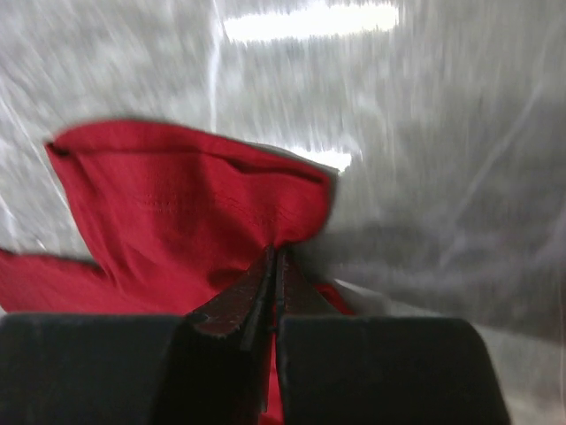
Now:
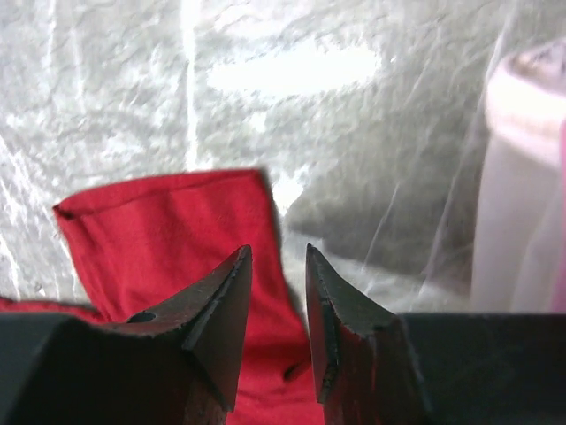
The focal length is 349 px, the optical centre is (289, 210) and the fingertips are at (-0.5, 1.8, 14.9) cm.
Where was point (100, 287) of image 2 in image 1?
[102, 241]
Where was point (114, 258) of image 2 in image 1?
[119, 209]
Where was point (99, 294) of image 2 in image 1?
[101, 249]
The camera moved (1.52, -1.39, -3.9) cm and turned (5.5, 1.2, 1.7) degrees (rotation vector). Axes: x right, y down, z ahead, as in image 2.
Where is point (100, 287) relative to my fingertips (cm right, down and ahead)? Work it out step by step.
Match in image 1: (102, 241)
Lens distortion: small, but the parallax is too slight for a reliable depth
Estimated depth ≈ 25.2 cm
Right of the camera ≈ -13.8 cm
Down from the camera ≈ 5.6 cm
From the fingertips = (right, down, depth) − fingertips = (-13.8, 5.6, 25.2) − (-0.5, 1.8, 14.9) = (-13.3, 3.8, 10.3) cm
Would the fingertips close on that exact spot? no
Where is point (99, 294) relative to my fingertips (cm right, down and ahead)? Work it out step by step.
Match in image 1: (101, 249)
Lens distortion: small
Corrected for the turn = (101, 249) rotated by (-5.5, -1.2, -1.7) degrees = (90, 290)
Parallax in x = 90 − 99 = -9 px, too small to triangulate
Estimated depth ≈ 25.9 cm
Right of the camera ≈ -14.3 cm
Down from the camera ≈ 6.3 cm
From the fingertips = (right, down, depth) − fingertips = (-14.3, 6.3, 25.9) − (-0.5, 1.8, 14.9) = (-13.8, 4.5, 11.0) cm
Would the fingertips close on that exact spot? no
